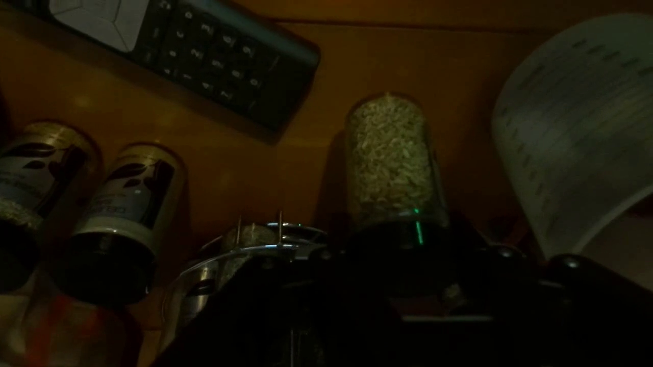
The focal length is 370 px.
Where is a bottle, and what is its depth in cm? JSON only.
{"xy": [103, 270], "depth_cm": 17.8}
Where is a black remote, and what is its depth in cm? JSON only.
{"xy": [239, 60], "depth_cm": 18.4}
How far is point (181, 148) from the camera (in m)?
0.244
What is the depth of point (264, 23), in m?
0.182
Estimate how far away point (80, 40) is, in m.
0.196
